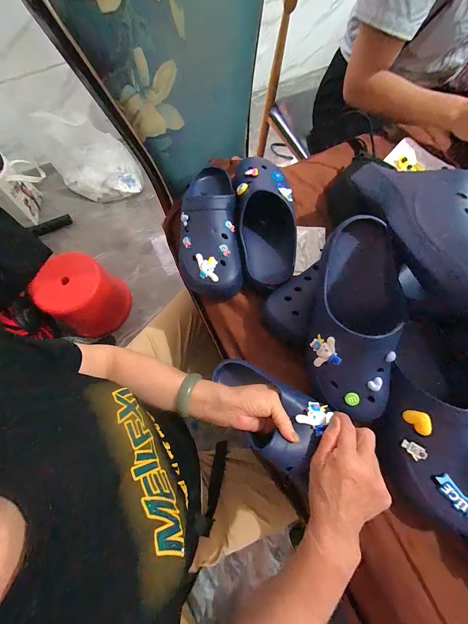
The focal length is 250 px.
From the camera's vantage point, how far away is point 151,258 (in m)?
1.178

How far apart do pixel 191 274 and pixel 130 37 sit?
0.346 meters

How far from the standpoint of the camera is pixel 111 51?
0.372m

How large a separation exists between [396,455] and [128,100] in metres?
0.667

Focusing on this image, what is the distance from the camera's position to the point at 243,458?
0.520 meters

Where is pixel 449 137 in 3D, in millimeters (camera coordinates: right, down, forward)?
(506, -410, 598)

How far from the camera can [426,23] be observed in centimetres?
54.4

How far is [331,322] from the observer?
15.13 inches

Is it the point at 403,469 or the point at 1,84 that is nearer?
the point at 403,469

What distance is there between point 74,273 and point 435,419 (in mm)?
1061

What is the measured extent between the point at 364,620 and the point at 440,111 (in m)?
0.946

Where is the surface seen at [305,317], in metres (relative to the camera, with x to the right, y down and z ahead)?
(0.115, 0.008, 0.400)

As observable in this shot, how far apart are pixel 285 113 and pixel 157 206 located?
0.709 meters

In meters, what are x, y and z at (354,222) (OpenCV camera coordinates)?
(0.164, -0.122, 0.342)

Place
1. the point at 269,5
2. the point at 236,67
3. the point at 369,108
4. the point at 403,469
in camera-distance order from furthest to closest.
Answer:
the point at 269,5 → the point at 369,108 → the point at 236,67 → the point at 403,469

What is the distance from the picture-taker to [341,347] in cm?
37.3

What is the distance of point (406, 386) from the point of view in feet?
1.175

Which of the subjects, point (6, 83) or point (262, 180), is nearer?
point (262, 180)

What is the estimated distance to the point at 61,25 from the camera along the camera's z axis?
27.4 centimetres

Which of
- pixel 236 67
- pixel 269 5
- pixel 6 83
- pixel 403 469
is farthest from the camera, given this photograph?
pixel 269 5

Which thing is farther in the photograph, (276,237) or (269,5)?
(269,5)

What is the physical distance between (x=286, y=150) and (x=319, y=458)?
170.8 cm

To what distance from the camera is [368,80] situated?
0.586m
